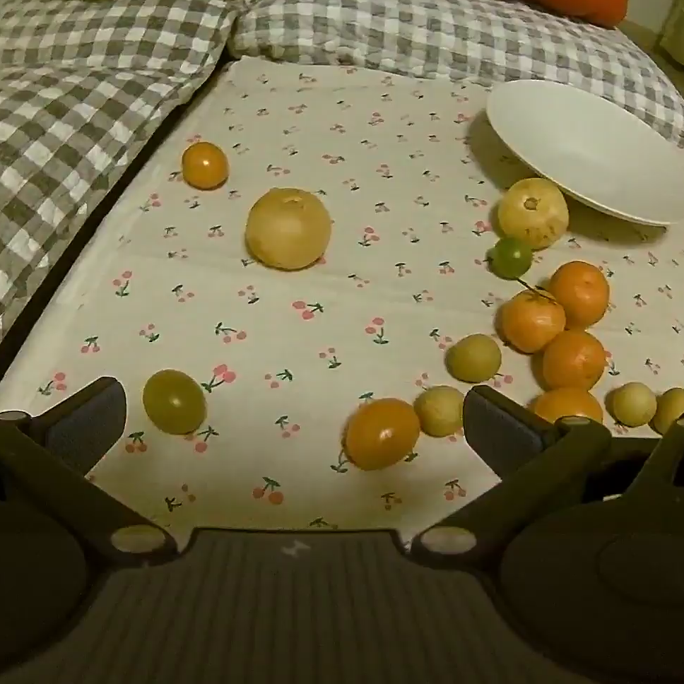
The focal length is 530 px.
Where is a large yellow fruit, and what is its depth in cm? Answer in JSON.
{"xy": [287, 230], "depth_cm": 30.1}
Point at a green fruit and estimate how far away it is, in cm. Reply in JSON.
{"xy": [173, 402], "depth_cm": 23.3}
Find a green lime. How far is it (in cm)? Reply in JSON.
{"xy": [510, 258], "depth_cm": 31.8}
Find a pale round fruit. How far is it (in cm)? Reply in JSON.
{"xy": [533, 214], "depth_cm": 32.8}
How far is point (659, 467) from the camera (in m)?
0.067
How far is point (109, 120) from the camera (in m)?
0.356
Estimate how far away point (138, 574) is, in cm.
5.3
